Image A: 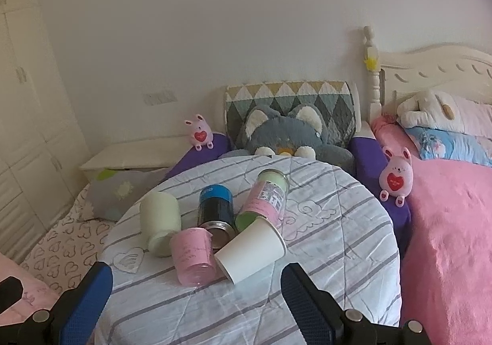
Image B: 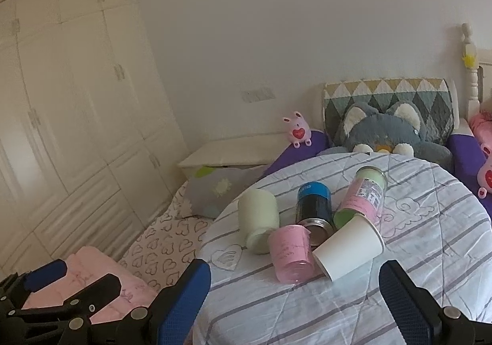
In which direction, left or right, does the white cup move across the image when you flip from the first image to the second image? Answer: right
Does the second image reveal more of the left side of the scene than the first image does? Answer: yes
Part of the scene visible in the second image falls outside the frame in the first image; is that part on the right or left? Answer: left
